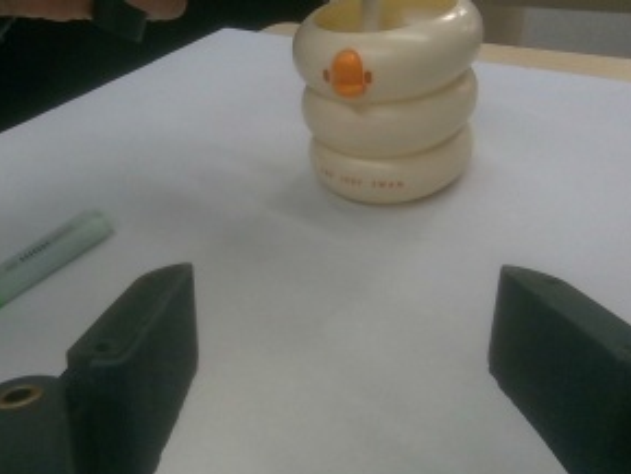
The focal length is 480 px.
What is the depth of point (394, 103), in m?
0.243
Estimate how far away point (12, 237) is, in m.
0.331
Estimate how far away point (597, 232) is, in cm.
24.6
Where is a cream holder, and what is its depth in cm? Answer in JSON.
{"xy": [389, 99], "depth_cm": 23.9}
